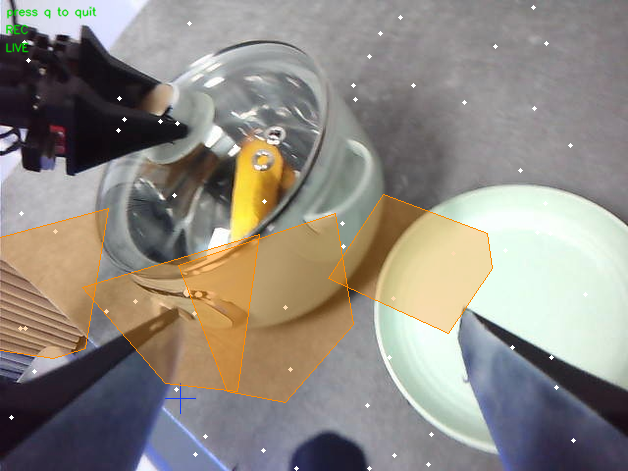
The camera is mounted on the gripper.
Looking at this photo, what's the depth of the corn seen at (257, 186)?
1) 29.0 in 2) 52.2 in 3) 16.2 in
3
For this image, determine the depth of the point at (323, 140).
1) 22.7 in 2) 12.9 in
2
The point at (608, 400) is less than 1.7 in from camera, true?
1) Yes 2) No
2
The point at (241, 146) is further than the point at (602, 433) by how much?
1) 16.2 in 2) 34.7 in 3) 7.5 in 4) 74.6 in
1
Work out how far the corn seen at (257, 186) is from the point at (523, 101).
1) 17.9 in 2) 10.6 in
2
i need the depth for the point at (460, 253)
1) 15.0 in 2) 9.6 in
1
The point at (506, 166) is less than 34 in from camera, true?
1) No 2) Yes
2
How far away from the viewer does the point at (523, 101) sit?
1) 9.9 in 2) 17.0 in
2
